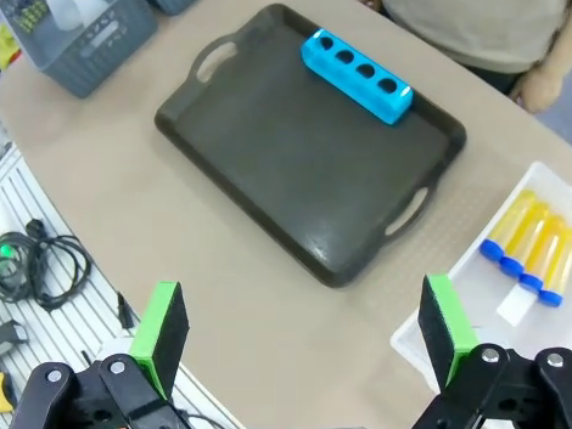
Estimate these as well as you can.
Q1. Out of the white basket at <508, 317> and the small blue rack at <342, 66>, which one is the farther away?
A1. small blue rack

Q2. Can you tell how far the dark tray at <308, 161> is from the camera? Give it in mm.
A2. 621

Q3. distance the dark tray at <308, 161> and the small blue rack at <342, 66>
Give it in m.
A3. 0.141

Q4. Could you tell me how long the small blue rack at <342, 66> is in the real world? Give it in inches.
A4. 6.8

